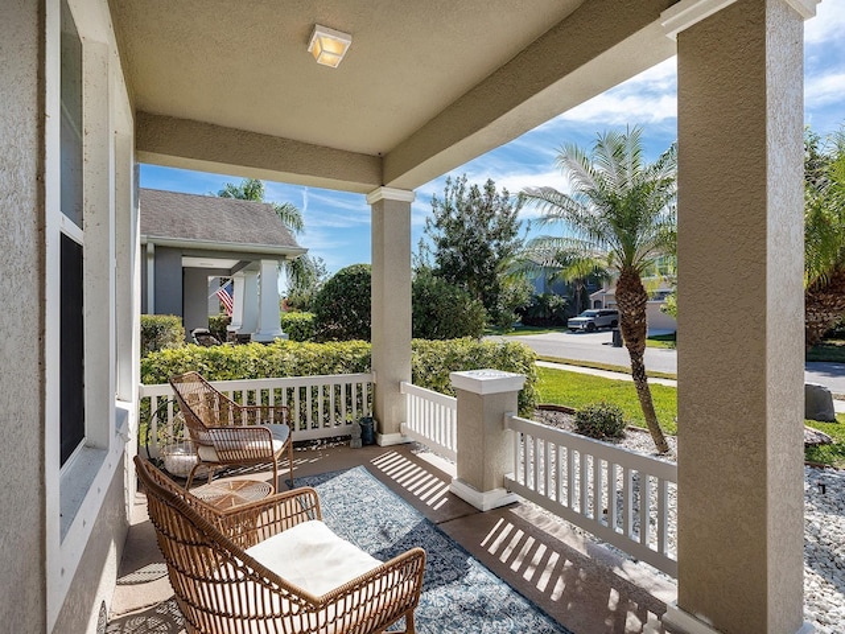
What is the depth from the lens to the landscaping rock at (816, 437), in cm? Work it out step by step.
Edges: (803, 439), (832, 439)
Real span across the line of sight ≈ 36.2 cm
Apparent span = 832 - 803 = 29 px
Focal length ≈ 460 px
Depth = focal length · real span / apparent span = 460 · 36.2 / 29 = 574.2 cm
